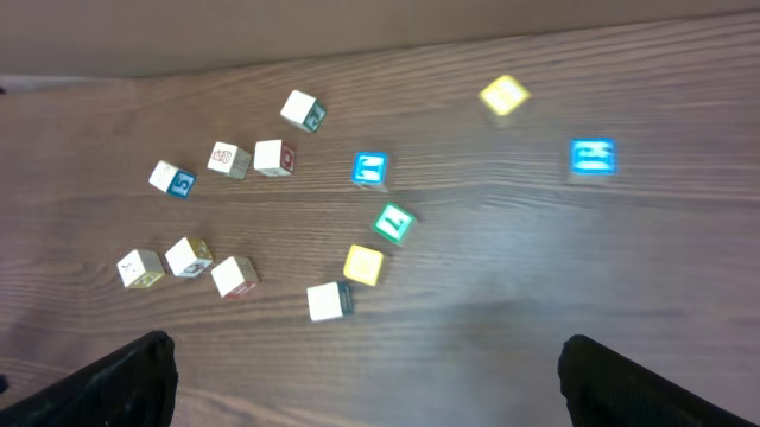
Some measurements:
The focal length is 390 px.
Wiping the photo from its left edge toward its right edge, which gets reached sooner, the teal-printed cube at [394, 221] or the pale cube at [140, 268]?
the pale cube
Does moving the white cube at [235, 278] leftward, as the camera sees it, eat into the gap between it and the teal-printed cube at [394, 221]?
no
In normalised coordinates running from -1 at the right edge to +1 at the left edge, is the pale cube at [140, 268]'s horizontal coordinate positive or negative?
positive
